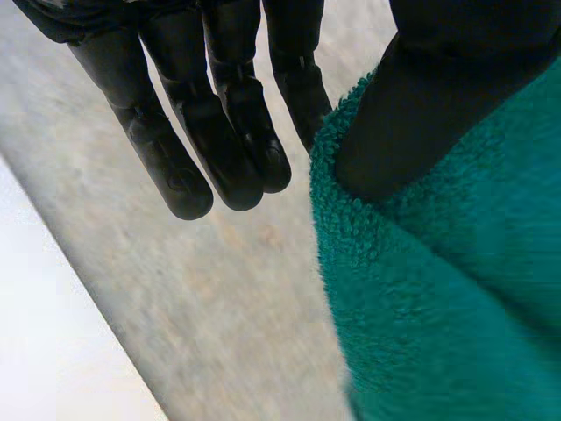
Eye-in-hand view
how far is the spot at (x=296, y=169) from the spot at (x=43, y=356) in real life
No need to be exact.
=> 53 cm
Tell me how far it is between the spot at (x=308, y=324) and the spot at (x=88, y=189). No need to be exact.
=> 47 cm
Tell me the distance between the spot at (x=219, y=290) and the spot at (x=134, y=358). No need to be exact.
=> 19 cm
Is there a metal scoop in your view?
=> No, I don't see a metal scoop.
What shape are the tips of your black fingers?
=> The tips of my black fingers are rounded.
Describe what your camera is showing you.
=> My black, jointed robotic hand is at a piece of fuzzy teal fabric, above a mottled grey-beige surface with a white area at the lower left.
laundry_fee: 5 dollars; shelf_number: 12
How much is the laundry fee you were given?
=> The laundry fee is 5 dollars.
